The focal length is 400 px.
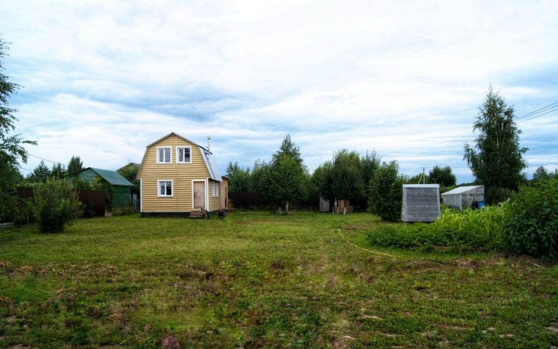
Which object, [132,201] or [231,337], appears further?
[132,201]

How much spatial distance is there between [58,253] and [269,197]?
2121 centimetres

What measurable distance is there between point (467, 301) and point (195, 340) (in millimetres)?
3780

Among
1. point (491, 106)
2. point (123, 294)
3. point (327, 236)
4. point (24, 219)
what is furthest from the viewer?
point (491, 106)

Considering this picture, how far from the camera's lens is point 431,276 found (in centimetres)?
718

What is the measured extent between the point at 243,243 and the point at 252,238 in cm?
142

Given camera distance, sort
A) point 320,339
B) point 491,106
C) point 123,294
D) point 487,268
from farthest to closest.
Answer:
1. point 491,106
2. point 487,268
3. point 123,294
4. point 320,339

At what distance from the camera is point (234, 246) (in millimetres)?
11078

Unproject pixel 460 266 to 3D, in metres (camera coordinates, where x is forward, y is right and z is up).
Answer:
(8.05, 3.61, -1.82)

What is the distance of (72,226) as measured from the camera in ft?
59.5

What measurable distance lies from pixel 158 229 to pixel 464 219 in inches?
453

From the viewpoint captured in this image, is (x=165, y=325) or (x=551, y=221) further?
(x=551, y=221)

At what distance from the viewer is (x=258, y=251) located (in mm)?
10094

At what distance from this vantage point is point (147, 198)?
26.2 m

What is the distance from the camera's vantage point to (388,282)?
686 cm

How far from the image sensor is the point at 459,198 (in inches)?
1277

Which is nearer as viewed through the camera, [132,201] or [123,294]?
[123,294]

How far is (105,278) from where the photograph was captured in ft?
23.3

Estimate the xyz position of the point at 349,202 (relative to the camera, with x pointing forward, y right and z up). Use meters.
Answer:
(33.44, 5.79, -2.34)

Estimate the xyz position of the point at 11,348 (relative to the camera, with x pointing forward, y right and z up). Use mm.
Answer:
(4066, -2686, -1742)

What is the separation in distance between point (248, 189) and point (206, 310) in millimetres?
32927

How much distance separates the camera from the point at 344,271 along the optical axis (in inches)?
307

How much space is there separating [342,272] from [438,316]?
284 cm
